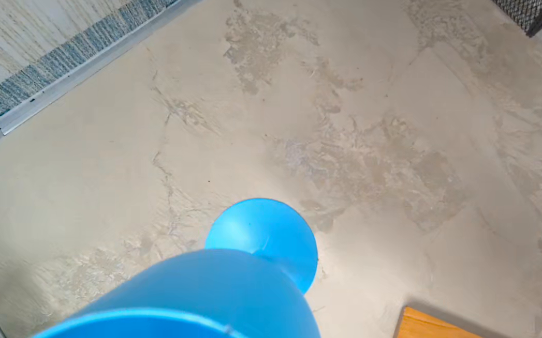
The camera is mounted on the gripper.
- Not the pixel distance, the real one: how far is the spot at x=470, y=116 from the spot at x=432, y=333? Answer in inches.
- 10.0 inches
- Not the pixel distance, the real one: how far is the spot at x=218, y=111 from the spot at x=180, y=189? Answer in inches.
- 4.1 inches
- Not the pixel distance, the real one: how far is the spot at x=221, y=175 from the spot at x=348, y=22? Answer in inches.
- 10.2 inches
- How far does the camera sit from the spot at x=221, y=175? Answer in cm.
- 43.0 centimeters
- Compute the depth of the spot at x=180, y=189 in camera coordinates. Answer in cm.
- 43.1 centimeters
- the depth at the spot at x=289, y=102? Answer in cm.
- 45.5 centimeters
